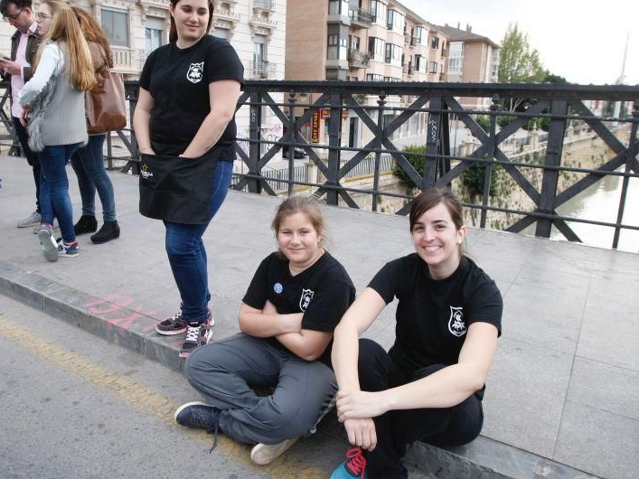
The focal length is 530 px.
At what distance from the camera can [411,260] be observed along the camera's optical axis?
2.29 m

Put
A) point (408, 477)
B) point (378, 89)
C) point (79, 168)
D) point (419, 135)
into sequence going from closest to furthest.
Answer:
point (408, 477)
point (79, 168)
point (378, 89)
point (419, 135)

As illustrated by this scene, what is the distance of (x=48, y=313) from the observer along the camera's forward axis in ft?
11.3

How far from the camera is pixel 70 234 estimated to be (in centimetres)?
417

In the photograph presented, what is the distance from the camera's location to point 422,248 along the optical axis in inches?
83.3

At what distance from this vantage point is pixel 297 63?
131 feet

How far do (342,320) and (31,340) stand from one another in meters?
2.04

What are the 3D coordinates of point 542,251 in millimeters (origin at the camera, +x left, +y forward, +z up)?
(-1952, 4773, -103)

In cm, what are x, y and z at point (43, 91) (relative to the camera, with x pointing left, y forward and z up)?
(208, 385, 111)

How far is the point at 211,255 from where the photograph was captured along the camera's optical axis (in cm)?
438

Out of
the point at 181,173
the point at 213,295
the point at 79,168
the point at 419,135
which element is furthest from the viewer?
the point at 419,135

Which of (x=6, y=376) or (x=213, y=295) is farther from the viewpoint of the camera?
(x=213, y=295)

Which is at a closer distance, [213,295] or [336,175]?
[213,295]

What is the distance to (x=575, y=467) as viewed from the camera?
2036mm

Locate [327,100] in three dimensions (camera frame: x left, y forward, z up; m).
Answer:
(-0.10, 6.47, 1.71)

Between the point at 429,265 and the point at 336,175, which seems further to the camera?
the point at 336,175

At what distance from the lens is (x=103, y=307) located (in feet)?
10.7

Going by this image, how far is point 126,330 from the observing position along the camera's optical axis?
3.01m

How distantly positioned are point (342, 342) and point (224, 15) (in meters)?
28.0

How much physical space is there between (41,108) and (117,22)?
871 inches

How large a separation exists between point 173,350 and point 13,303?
157cm

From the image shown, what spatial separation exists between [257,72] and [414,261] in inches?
1183

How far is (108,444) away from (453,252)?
1.64 m
